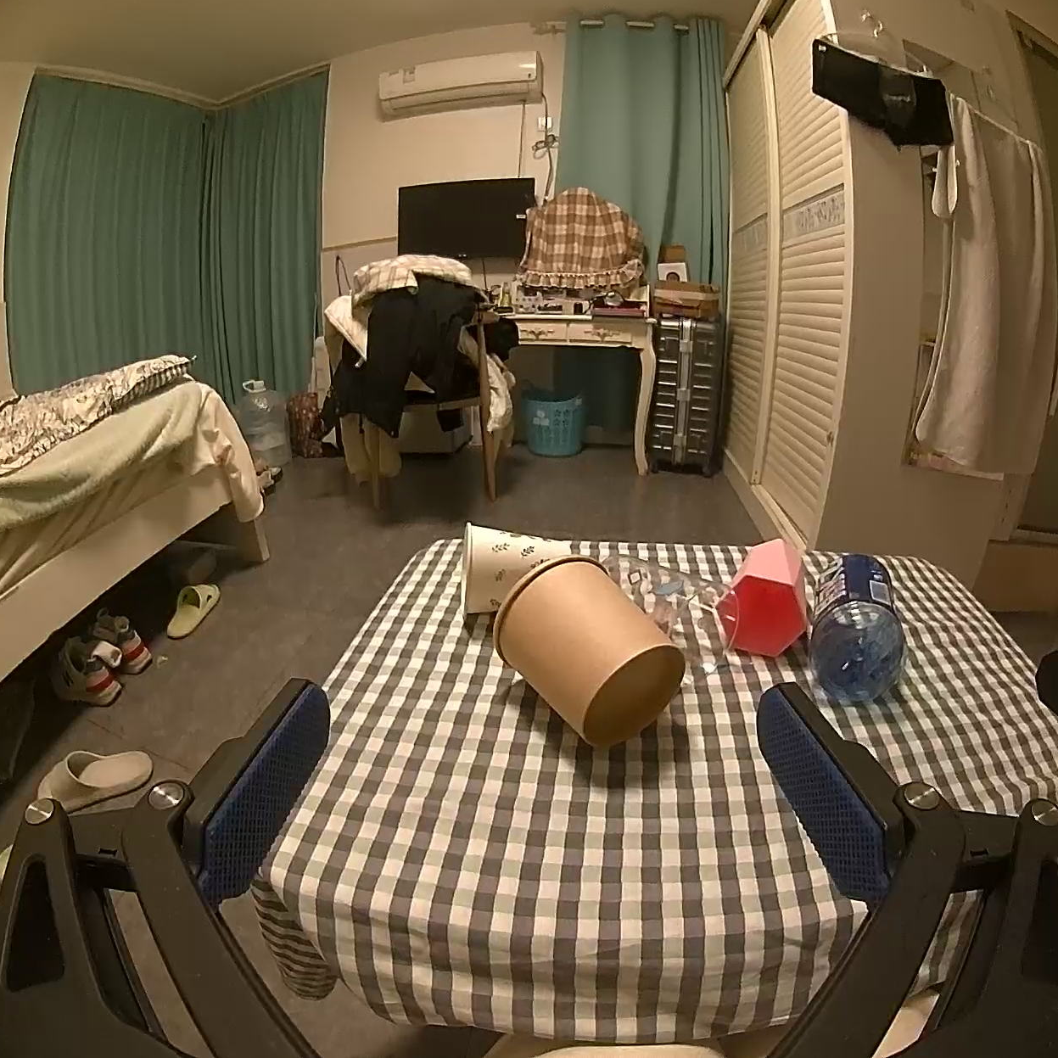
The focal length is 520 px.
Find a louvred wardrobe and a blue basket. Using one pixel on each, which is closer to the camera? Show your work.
Louvred wardrobe: at (792, 296), depth ≈ 144.6 cm
Blue basket: at (554, 423), depth ≈ 241.7 cm
Compare the depths: 144.6 < 241.7
Closer to the camera: louvred wardrobe
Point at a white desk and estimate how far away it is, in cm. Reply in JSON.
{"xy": [588, 334], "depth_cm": 205.8}
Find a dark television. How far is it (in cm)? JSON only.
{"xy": [467, 217], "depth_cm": 224.8}
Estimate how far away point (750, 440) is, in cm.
192.8
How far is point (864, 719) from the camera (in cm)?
27.4
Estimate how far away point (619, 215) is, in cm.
211.9
